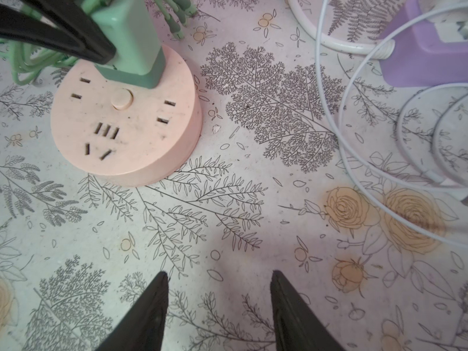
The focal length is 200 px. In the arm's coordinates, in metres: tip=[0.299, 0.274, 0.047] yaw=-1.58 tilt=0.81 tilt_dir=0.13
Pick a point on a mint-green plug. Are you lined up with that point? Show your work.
Mint-green plug: pixel (134, 40)
Where the gripper would land if lowered straight down: (225, 273)
Error right in the picture ≈ -0.036 m
Error up in the picture ≈ 0.106 m
Picture right, in the arm's axes = (cos(yaw), sin(yaw)) = (cos(-1.58), sin(-1.58)) = (-0.009, -1.000)
Picture up, in the arm's axes = (-sin(yaw), cos(yaw)) = (1.000, -0.009)
Move = error right × picture right + error up × picture up = -0.036 × (-0.009, -1.000) + 0.106 × (1.000, -0.009) = (0.106, 0.035) m
Target = tip + move = (0.299, 0.274) + (0.106, 0.035) = (0.405, 0.309) m
Length of the move = √(0.106² + 0.035²) = 0.112 m
Lined up (within 0.02 m)? 0.112 ≥ 0.02, so no
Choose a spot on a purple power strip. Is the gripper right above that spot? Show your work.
Purple power strip: pixel (435, 61)
Where the gripper would land if lowered straight down: (225, 273)
Error right in the picture ≈ 0.145 m
Error up in the picture ≈ 0.124 m
Picture right, in the arm's axes = (cos(yaw), sin(yaw)) = (cos(-1.58), sin(-1.58)) = (-0.009, -1.000)
Picture up, in the arm's axes = (-sin(yaw), cos(yaw)) = (1.000, -0.009)
Move = error right × picture right + error up × picture up = 0.145 × (-0.009, -1.000) + 0.124 × (1.000, -0.009) = (0.123, -0.146) m
Target = tip + move = (0.299, 0.274) + (0.123, -0.146) = (0.422, 0.128) m
Length of the move = √(0.123² + (-0.146)²) = 0.191 m
Lined up (within 0.02 m)? 0.191 ≥ 0.02, so no
